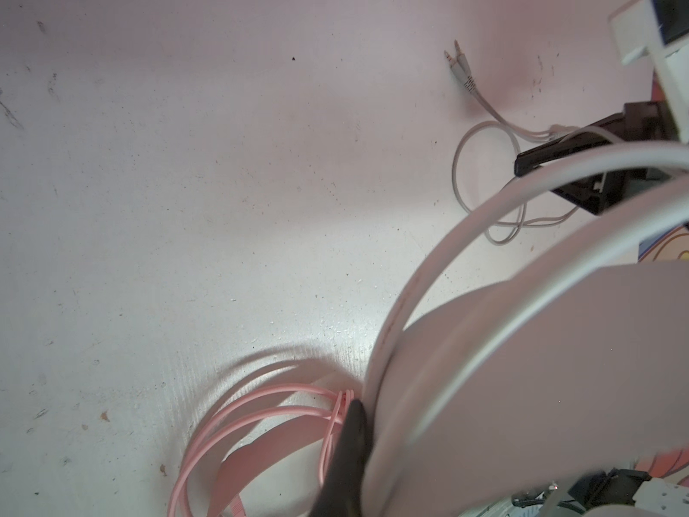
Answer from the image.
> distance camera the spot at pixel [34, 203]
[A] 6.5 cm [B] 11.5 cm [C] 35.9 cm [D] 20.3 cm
D
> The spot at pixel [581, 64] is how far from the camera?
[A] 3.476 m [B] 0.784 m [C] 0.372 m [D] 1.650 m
C
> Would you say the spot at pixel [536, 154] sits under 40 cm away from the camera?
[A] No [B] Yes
B
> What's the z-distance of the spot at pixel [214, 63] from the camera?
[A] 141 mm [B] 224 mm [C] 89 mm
B
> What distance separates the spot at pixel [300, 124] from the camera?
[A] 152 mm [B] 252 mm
B
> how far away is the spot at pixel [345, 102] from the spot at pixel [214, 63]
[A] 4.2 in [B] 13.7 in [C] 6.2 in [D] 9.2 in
A
